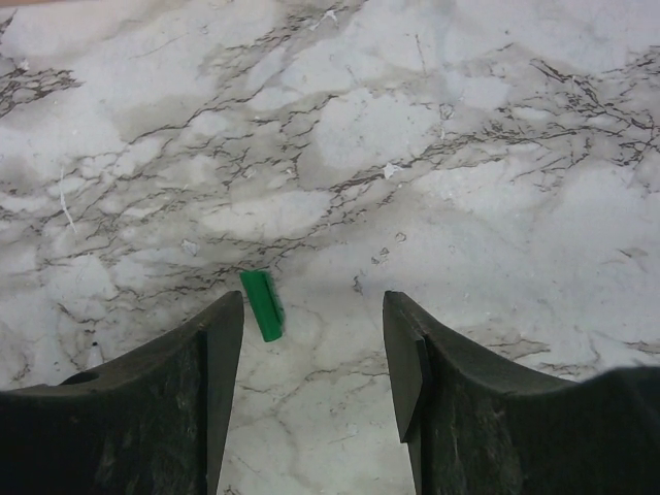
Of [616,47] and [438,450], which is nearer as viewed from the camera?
[438,450]

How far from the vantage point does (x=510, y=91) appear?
214 mm

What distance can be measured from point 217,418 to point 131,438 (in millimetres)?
50

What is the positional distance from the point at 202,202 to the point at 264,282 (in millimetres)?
59

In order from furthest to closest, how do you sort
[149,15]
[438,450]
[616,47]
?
[149,15] → [616,47] → [438,450]

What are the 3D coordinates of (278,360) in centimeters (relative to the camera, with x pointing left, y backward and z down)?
(3.1, -23.5, 6.4)

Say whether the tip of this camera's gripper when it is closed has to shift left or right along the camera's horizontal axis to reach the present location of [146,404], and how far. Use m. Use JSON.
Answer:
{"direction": "left", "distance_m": 0.025}

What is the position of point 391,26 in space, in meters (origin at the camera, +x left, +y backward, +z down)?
(-0.032, -0.218, -0.121)

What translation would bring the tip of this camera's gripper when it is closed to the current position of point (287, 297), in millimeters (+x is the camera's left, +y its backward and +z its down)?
(19, -83, 9)

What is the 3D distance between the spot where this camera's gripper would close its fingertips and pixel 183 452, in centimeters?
7.3

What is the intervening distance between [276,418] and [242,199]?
12.9 centimetres

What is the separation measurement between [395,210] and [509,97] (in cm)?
8.5

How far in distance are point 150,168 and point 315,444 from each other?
188 millimetres

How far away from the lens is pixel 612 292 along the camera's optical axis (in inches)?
8.49

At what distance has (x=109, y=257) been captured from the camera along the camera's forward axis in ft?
0.790

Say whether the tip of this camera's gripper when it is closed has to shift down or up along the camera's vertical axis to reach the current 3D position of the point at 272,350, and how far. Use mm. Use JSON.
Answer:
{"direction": "down", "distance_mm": 40}

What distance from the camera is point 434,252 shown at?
223 millimetres

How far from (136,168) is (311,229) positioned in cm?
10.9

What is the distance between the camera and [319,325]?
232 millimetres

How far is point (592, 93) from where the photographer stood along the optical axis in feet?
0.691

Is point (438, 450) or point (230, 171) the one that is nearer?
point (438, 450)

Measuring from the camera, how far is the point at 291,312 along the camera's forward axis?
23.3 centimetres

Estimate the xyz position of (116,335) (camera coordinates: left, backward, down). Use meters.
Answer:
(0.130, -0.243, 0.052)

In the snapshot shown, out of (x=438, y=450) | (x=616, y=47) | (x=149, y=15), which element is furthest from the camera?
(x=149, y=15)

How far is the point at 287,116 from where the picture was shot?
22.6 centimetres

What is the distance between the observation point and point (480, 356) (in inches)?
3.36

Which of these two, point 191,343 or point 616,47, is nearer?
point 191,343
